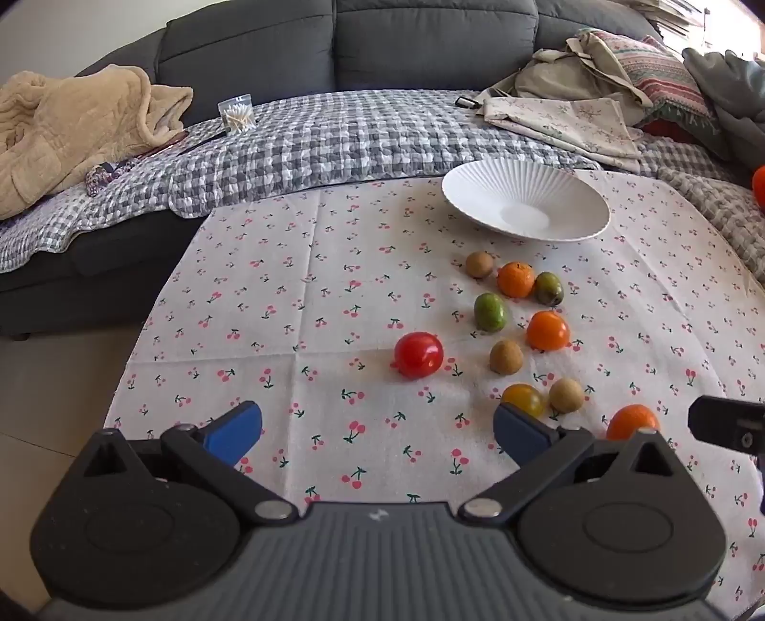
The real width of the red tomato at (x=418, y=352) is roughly 3.8 centimeters.
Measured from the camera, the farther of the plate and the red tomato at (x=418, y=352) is the plate.
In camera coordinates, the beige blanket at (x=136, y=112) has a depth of 70.9 centimeters.
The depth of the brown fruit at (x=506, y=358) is 25.9 centimeters.
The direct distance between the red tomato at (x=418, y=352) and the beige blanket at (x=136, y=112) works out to 104.6 centimeters.
